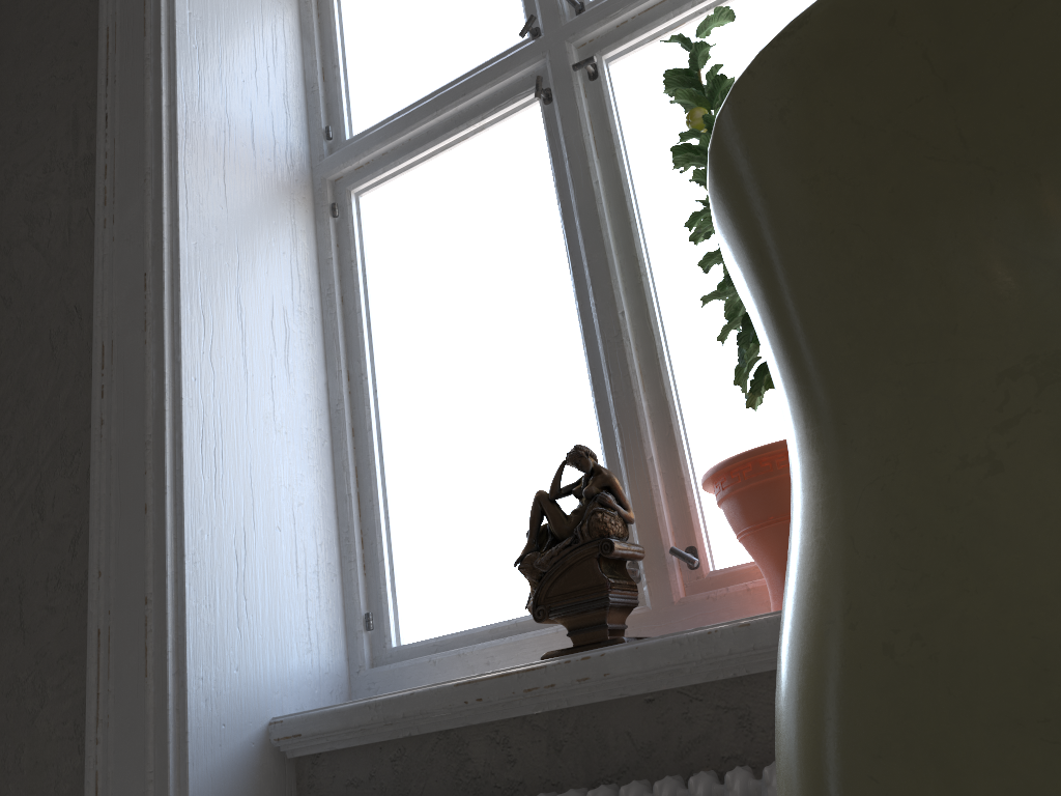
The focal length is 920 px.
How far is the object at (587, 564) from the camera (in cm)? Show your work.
Opposite edges: (572, 448), (625, 642)
Physical span ≈ 32.1 cm
Span in pixels = √((625 − 572)² + (642 − 448)²) = 201 px
Depth = focal length × physical span / span in pixels = 920 × 32.1 / 201 = 146.9 cm
